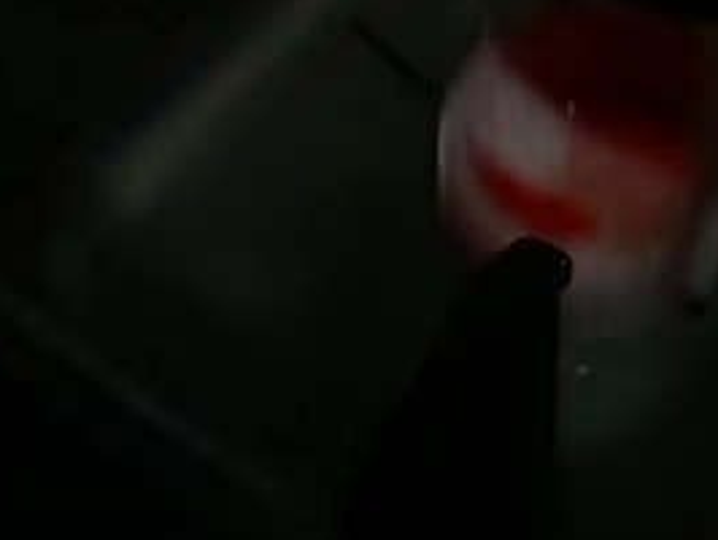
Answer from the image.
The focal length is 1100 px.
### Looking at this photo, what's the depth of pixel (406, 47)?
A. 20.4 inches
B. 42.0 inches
A. 20.4 inches

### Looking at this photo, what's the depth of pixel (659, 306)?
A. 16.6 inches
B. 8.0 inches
A. 16.6 inches

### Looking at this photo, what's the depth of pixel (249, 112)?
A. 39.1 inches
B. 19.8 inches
B. 19.8 inches

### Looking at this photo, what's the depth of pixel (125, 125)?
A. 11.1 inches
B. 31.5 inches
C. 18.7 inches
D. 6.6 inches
C. 18.7 inches

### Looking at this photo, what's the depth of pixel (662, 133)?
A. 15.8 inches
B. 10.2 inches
A. 15.8 inches

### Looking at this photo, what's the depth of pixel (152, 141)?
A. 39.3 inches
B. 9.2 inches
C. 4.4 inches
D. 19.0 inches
D. 19.0 inches

